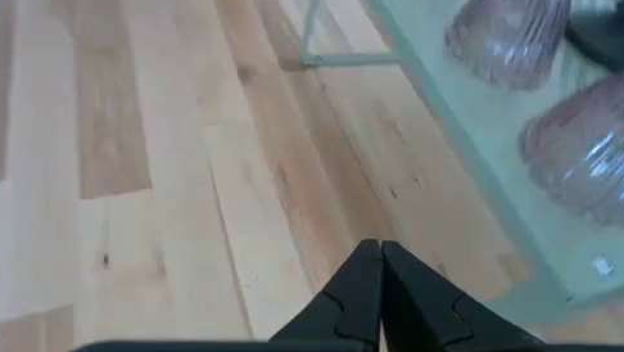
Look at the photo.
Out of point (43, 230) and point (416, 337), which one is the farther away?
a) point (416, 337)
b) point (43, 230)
b
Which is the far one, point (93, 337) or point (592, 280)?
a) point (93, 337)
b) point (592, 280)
a
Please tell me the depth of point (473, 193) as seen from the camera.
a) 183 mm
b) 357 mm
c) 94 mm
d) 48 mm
b
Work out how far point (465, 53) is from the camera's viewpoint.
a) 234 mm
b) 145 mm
a
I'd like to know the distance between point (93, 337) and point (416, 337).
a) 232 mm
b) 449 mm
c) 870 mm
a
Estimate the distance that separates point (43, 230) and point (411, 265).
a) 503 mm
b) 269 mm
b
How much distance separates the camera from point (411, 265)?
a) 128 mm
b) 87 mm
b
